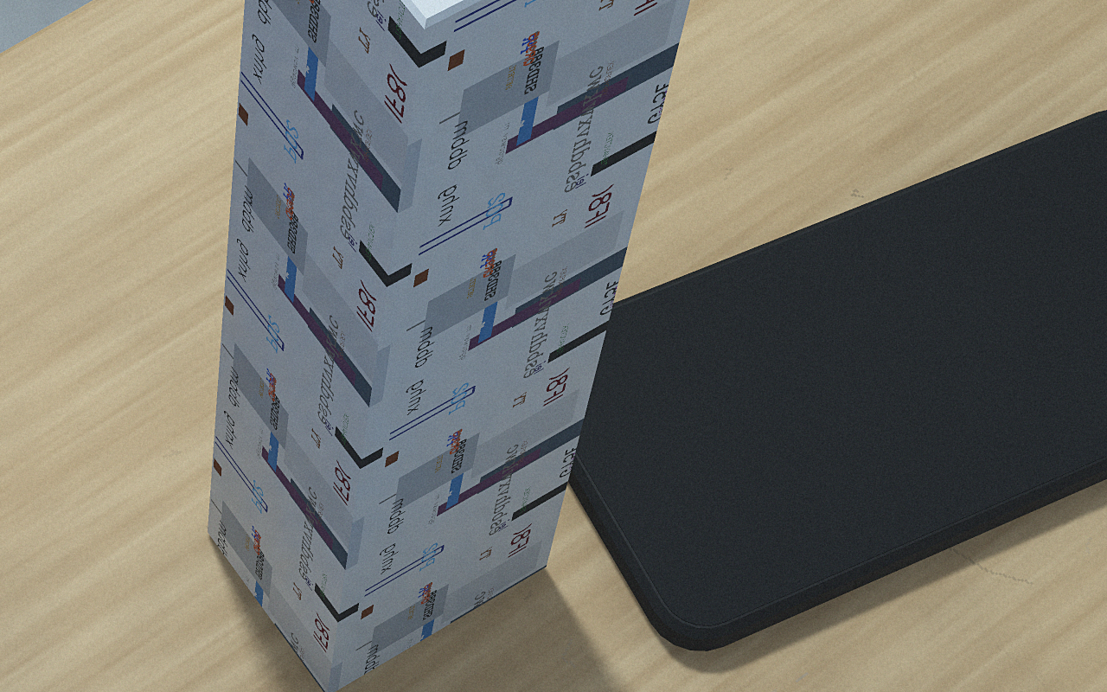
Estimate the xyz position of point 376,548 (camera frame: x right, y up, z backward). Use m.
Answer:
(-0.030, -0.034, -0.588)

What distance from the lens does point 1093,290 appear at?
0.686 m

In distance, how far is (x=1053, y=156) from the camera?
70.2cm

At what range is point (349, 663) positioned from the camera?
624 millimetres

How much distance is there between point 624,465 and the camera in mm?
653

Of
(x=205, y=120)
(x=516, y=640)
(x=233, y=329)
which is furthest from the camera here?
(x=205, y=120)

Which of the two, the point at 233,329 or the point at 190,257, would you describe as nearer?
the point at 233,329

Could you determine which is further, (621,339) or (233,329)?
(621,339)

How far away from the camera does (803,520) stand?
652 millimetres

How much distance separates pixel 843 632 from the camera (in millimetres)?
650

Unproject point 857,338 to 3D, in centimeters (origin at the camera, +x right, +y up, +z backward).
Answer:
(5.9, 0.1, -67.4)

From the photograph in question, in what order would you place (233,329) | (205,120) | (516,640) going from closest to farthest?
(233,329) → (516,640) → (205,120)

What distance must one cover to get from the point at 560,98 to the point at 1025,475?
198 millimetres

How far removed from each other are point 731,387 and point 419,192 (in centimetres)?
18.4

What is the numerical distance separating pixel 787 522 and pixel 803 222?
7.4cm

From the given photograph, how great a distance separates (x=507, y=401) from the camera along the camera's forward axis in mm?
573

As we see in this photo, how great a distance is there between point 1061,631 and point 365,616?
0.137 m

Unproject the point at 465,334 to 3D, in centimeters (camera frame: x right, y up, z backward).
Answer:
(-1.4, 0.2, -54.1)

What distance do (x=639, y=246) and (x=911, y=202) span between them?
0.055 m

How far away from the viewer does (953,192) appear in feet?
2.278

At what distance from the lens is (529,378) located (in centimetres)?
57.1

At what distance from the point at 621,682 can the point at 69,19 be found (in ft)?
0.589
